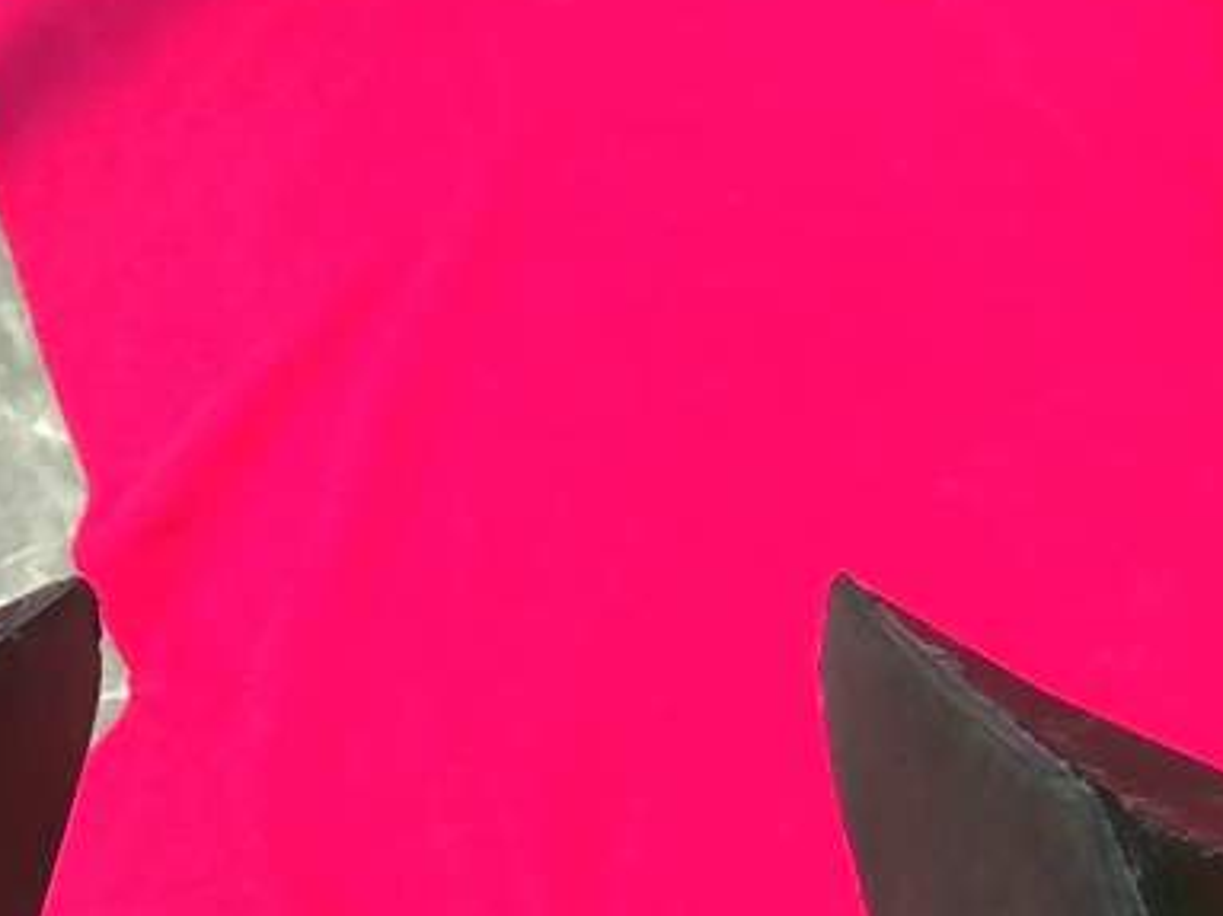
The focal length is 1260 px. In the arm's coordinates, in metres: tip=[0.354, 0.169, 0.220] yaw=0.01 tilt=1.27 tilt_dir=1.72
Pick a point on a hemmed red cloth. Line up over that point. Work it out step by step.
Hemmed red cloth: at (624, 170)
Going straight down, the gripper lands at: (823, 788)
Offset right in the image ≈ -0.047 m
Offset up in the image ≈ 0.196 m
Image right, in the arm's axes = (cos(yaw), sin(yaw)) = (cos(0.01), sin(0.01)) = (1.000, 0.010)
Image up, in the arm's axes = (-sin(yaw), cos(yaw)) = (-0.010, 1.000)
Move = offset right × image right + offset up × image up = -0.047 × (1.000, 0.010) + 0.196 × (-0.010, 1.000) = (-0.049, 0.196) m
Goal = tip + move = (0.354, 0.169) + (-0.049, 0.196) = (0.305, 0.365) m
Distance to move = √((-0.049)² + 0.196²) = 0.202 m
Lined up to begin with (within 0.02 m)? 0.202 ≥ 0.02, so no
